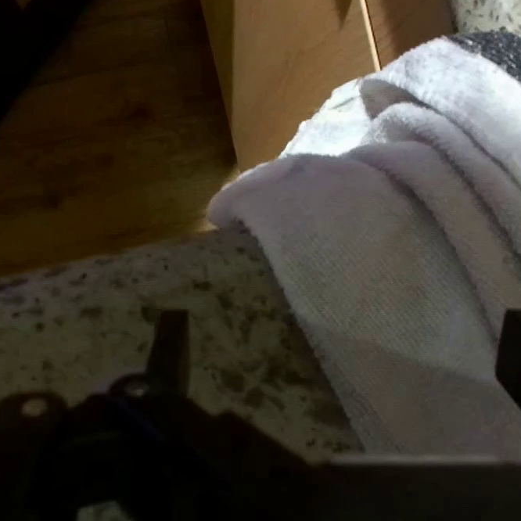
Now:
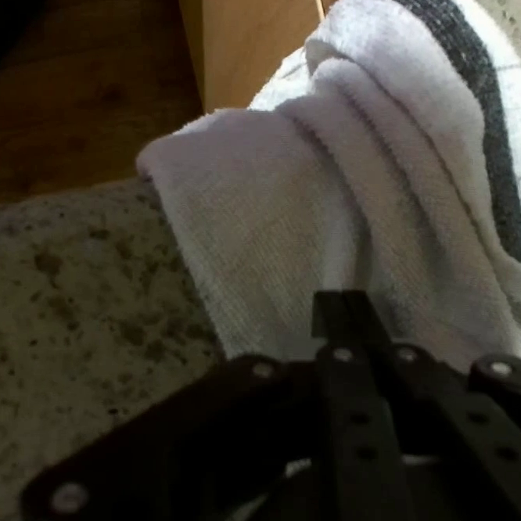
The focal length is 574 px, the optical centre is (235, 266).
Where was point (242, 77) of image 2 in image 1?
[277, 100]
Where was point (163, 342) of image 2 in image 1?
[262, 388]
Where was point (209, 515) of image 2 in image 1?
on the gripper
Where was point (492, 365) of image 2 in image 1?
on the gripper
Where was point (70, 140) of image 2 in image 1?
[97, 157]
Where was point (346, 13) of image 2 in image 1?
[428, 64]
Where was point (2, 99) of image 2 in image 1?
[31, 118]
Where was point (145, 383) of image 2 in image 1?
hidden
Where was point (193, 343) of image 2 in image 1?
[291, 389]
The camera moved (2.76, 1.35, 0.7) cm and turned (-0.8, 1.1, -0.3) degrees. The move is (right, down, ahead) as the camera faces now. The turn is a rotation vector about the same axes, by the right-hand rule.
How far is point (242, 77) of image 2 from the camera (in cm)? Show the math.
Match in image 1: (277, 100)
Lens distortion: small
With the camera's turn undone = (277, 100) rotated by (0.8, -1.1, 0.3) degrees = (267, 92)
Disparity in x = 267 - 242 = 25 px
Pixels from centre = 267 - 235 = 32 px
Depth = (focal length * move right - pixels from centre * move ahead) / disparity = (574 * 2.76 - 32 * 0.7) / 25 = (1584.24 - 22.4) / 25 = 1561.84 / 25 = 62.5 cm
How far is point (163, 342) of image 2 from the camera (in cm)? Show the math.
Match in image 1: (262, 388)
Lens distortion: small
With the camera's turn undone = (262, 388) rotated by (0.8, -1.1, 0.3) degrees = (250, 380)
Disparity in x = 250 - 163 = 87 px
Pixels from centre = 250 - 235 = 15 px
Depth = (focal length * move right - pixels from centre * move ahead) / disparity = (574 * 2.76 - 15 * 0.7) / 87 = (1584.24 - 10.5) / 87 = 1573.74 / 87 = 18.1 cm
